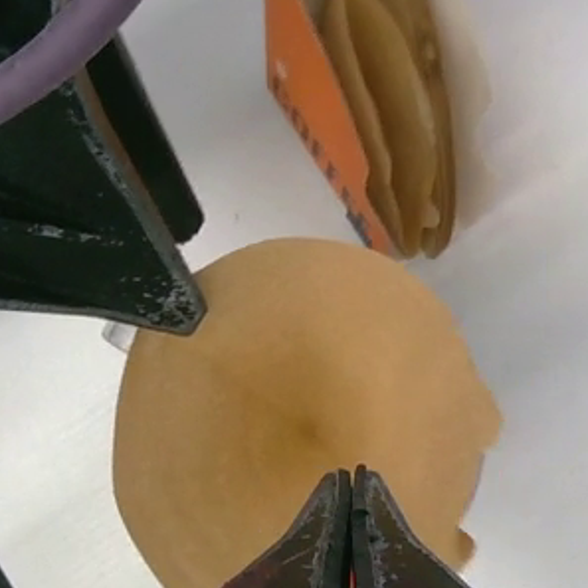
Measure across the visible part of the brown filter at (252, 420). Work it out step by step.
Physical size ≈ 10.3 cm
Edges: (115, 440), (486, 388)
Size in pixels = √((486 − 115)² + (440 − 388)²) = 375 px
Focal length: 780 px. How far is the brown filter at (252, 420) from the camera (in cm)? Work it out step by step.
Distance = focal length × physical size ÷ size in pixels = 780 × 10.3 ÷ 375 = 21.4 cm
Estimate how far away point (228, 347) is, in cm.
21.9
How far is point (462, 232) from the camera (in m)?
0.43
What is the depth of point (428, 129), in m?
0.36
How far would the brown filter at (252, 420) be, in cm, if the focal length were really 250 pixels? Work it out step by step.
Distance = focal length × physical size ÷ size in pixels = 250 × 10.3 ÷ 375 = 6.9 cm
